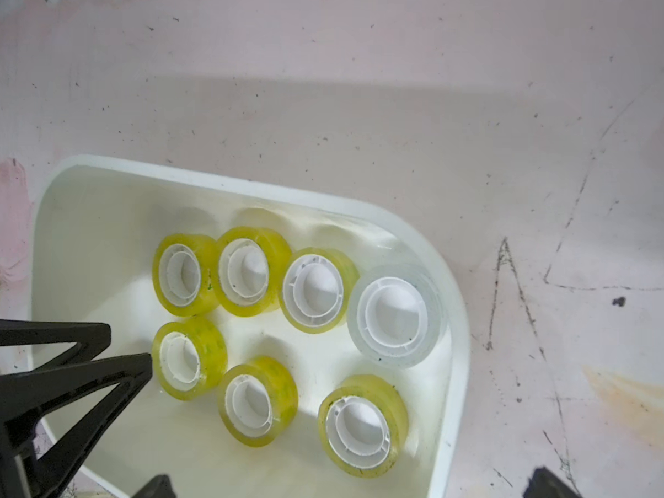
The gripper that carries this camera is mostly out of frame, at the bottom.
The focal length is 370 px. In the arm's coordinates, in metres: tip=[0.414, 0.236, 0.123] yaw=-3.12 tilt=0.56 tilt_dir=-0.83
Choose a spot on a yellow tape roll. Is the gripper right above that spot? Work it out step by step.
Yellow tape roll: pixel (364, 410)
Spot straight below the gripper: (426, 377)
Gap right in the picture ≈ -0.034 m
Gap up in the picture ≈ -0.021 m
Picture right, in the arm's axes = (cos(yaw), sin(yaw)) = (cos(-3.12), sin(-3.12)) = (-1.000, -0.022)
Picture up, in the arm's axes = (-sin(yaw), cos(yaw)) = (0.022, -1.000)
Move = gap right × picture right + gap up × picture up = -0.034 × (-1.000, -0.022) + (-0.021) × (0.022, -1.000) = (0.034, 0.022) m
New position = tip + move = (0.414, 0.236) + (0.034, 0.022) = (0.448, 0.258) m
Length of the move = √(0.034² + 0.022²) = 0.040 m
Lined up (within 0.02 m)? 0.040 ≥ 0.02, so no
